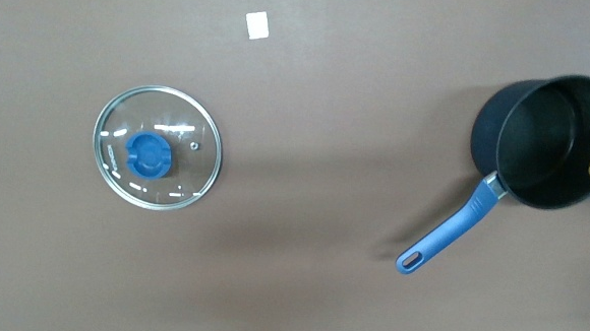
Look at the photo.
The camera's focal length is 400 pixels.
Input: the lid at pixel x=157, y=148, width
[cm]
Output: ~17.0 cm
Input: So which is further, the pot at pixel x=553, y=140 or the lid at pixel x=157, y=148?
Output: the pot
